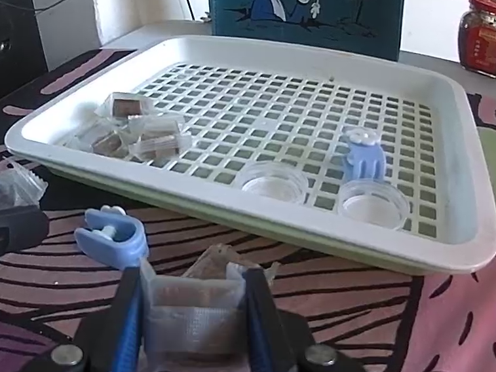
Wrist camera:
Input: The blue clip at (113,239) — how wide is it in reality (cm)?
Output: 3.0cm
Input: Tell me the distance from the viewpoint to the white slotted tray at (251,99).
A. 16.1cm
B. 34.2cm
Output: B
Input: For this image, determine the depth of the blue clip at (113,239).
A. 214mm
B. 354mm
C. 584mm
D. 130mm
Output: A
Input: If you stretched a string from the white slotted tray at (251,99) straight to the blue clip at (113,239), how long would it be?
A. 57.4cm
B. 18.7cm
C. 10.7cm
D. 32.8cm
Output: B
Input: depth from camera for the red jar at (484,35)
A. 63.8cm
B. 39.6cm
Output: B
